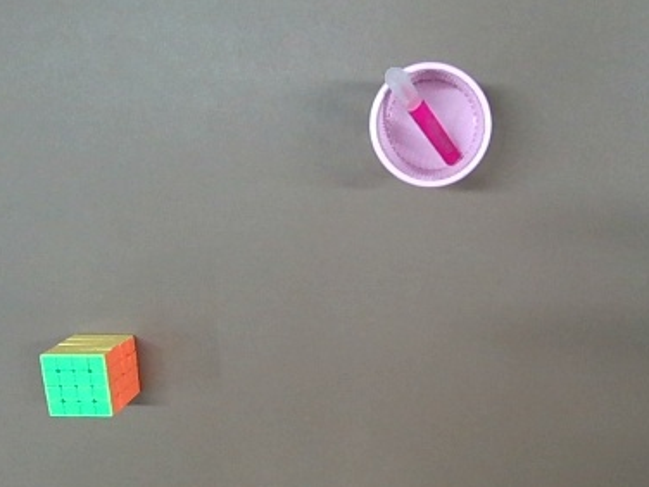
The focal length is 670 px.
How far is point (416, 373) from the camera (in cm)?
64.5
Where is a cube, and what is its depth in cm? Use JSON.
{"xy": [88, 375], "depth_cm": 59.1}
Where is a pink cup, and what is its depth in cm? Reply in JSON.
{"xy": [461, 118], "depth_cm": 56.8}
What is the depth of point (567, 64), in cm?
57.0
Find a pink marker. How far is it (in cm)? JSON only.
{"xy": [399, 83], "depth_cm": 47.5}
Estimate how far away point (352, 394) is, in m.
0.652
